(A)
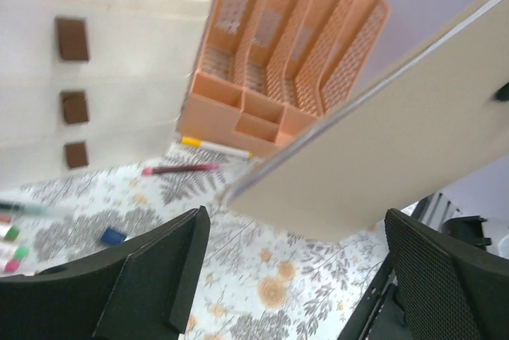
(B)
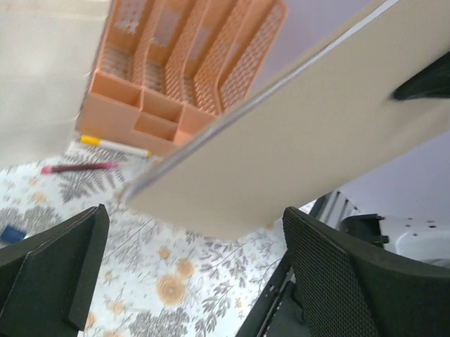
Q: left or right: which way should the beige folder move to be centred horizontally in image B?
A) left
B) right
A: A) left
